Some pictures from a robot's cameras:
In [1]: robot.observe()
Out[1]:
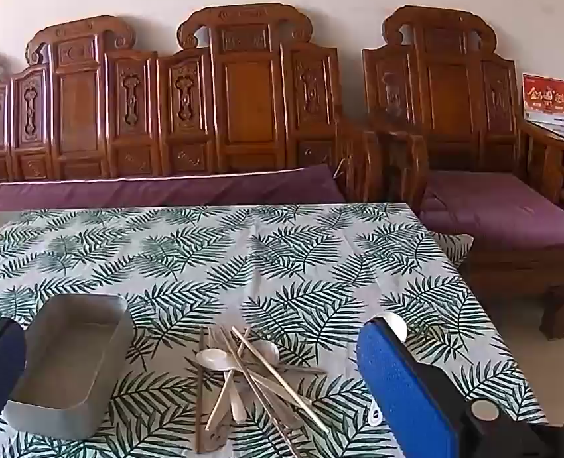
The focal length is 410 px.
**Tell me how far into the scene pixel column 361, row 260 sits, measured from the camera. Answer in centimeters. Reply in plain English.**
The depth of pixel column 361, row 260 is 72 cm.

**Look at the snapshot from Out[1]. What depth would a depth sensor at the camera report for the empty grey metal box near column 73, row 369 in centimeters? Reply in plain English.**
Along the camera's viewing axis, the empty grey metal box near column 73, row 369 is 44 cm out.

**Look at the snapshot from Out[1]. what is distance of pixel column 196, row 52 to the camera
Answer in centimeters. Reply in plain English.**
The camera sees pixel column 196, row 52 at a depth of 146 cm.

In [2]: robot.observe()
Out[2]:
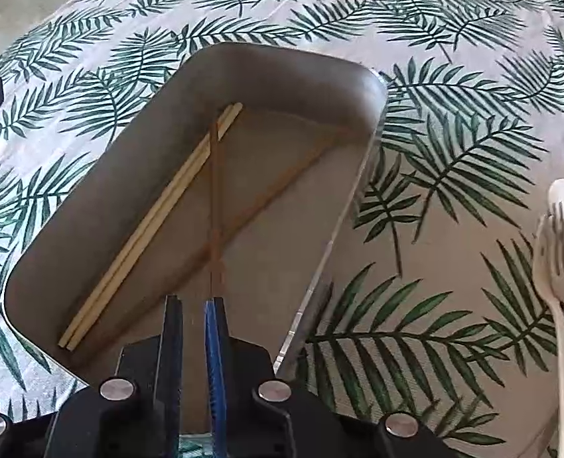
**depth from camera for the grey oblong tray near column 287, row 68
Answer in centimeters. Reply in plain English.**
The camera's distance to the grey oblong tray near column 287, row 68 comes out to 24 cm.

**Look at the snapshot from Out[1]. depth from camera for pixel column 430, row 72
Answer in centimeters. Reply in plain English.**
Along the camera's viewing axis, pixel column 430, row 72 is 148 cm out.

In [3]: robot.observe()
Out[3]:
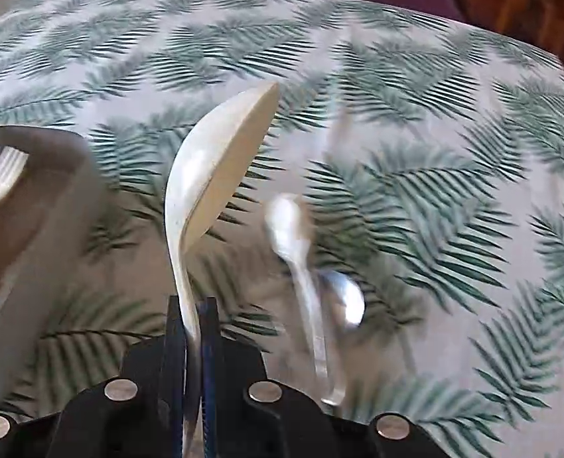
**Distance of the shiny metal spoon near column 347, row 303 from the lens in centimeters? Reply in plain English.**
The distance from the camera to the shiny metal spoon near column 347, row 303 is 25 cm.

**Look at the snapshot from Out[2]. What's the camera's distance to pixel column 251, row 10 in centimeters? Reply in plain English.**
The camera sees pixel column 251, row 10 at a depth of 37 cm.

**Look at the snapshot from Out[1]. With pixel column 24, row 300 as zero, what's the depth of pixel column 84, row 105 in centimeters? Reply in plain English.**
Pixel column 84, row 105 sits deeper in the scene than pixel column 24, row 300, by 92 cm.

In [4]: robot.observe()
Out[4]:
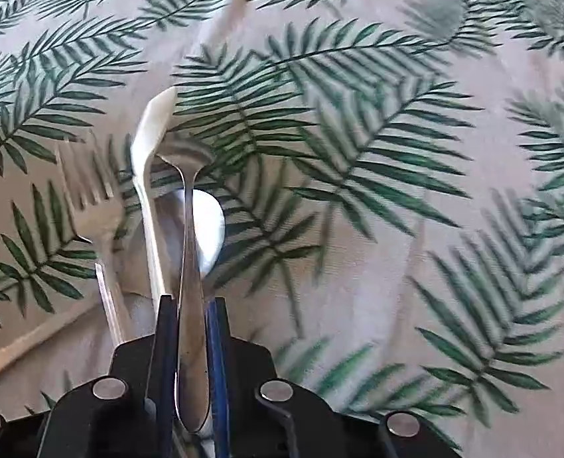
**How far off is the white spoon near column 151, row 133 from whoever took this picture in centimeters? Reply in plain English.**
The z-distance from the camera to the white spoon near column 151, row 133 is 18 cm.

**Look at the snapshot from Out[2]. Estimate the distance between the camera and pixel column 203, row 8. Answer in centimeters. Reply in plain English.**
The range from the camera to pixel column 203, row 8 is 38 cm.

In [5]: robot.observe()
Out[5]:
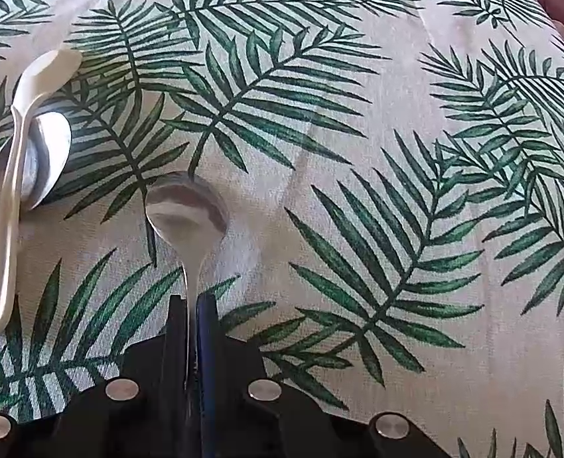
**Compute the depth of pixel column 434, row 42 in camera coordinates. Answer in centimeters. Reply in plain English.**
Pixel column 434, row 42 appears at a camera distance of 23 cm.

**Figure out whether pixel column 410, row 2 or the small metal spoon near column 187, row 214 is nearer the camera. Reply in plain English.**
Comparing the small metal spoon near column 187, row 214 and pixel column 410, row 2, the smaller distance from the camera belongs to the small metal spoon near column 187, row 214.

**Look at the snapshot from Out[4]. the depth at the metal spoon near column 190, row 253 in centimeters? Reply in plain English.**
The z-distance from the camera to the metal spoon near column 190, row 253 is 17 cm.

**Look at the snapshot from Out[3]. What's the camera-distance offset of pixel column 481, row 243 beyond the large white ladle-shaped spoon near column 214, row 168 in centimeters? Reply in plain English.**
Compared with the large white ladle-shaped spoon near column 214, row 168, pixel column 481, row 243 is farther from the lens by 19 cm.

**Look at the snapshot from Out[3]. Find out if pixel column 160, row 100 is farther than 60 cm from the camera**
No

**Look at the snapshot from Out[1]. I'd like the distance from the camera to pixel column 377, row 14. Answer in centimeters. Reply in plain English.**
Measured from the camera, pixel column 377, row 14 is 145 cm away.

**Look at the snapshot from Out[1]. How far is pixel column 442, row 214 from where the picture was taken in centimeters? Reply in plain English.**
Relative to the camera, pixel column 442, row 214 sits at a depth of 108 cm.

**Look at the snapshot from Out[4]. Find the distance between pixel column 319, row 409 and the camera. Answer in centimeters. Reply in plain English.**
Seen from the camera, pixel column 319, row 409 lies at a depth of 8 cm.

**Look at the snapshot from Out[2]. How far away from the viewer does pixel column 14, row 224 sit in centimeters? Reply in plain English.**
The picture puts pixel column 14, row 224 at a depth of 23 cm.

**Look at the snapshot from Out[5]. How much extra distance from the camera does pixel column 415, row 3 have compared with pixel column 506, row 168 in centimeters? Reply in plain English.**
The depth offset of pixel column 415, row 3 relative to pixel column 506, row 168 is 7 cm.

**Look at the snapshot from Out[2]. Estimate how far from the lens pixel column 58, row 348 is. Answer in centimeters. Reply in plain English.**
The z-distance from the camera to pixel column 58, row 348 is 18 cm.

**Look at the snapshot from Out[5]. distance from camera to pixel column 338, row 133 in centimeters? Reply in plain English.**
The picture puts pixel column 338, row 133 at a depth of 18 cm.

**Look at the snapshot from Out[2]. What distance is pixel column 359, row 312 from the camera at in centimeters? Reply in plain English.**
The distance between the lens and pixel column 359, row 312 is 20 cm.

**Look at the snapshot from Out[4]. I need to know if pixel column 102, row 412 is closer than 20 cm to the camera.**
Yes

